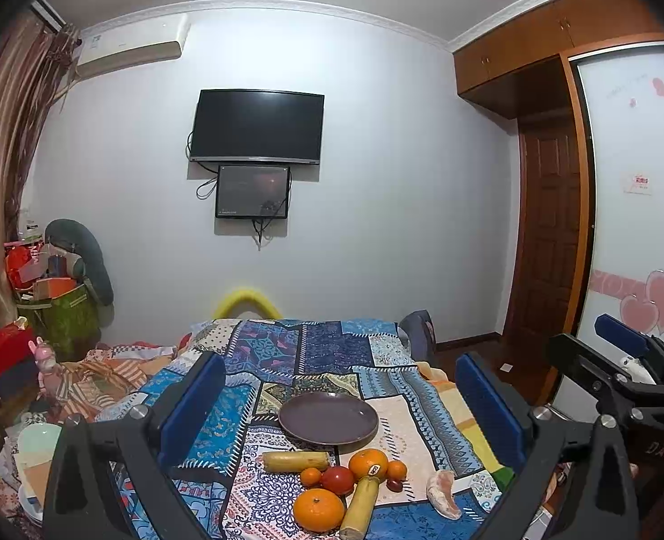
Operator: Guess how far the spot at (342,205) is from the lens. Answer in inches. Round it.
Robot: About 64 inches
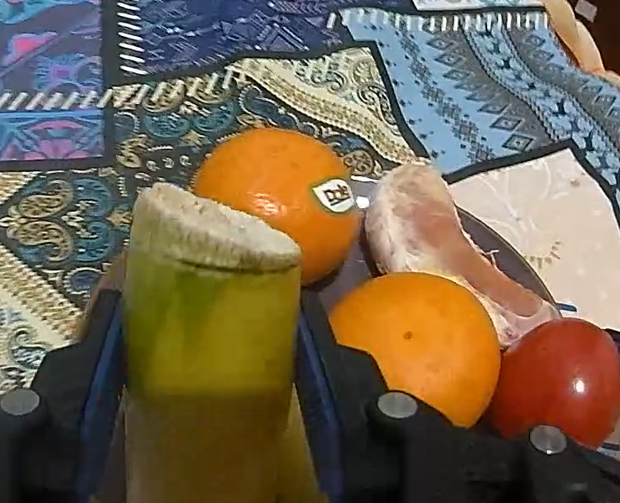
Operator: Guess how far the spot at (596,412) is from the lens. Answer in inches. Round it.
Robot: About 6 inches
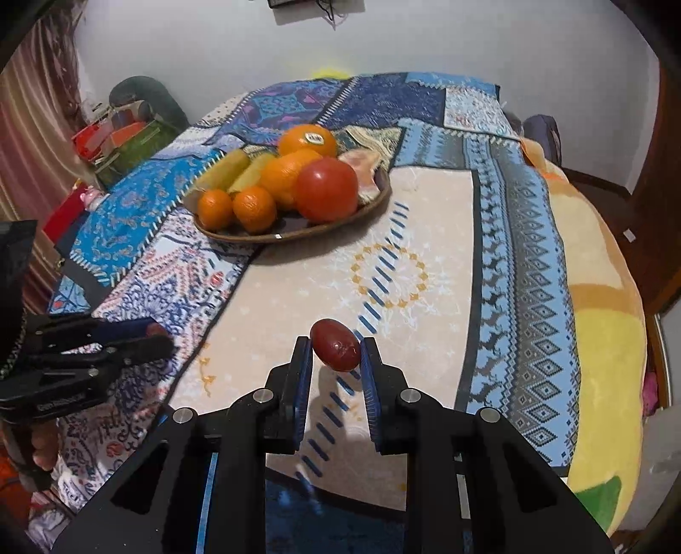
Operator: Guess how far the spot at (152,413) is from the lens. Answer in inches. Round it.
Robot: About 5 inches
